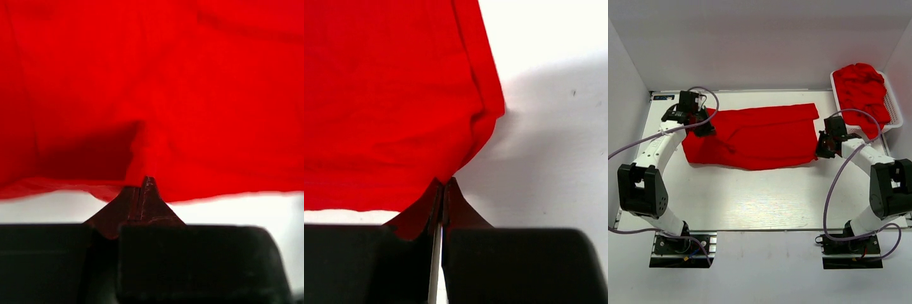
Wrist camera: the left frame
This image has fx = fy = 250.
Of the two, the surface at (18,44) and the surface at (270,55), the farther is the surface at (270,55).
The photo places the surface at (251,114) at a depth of 353 millimeters.
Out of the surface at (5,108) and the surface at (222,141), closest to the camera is the surface at (5,108).
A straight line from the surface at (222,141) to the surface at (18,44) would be 264 millimeters long.
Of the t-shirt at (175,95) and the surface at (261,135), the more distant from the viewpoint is the surface at (261,135).
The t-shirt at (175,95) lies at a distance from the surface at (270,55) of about 148 millimeters.
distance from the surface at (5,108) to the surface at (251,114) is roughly 306 millimeters
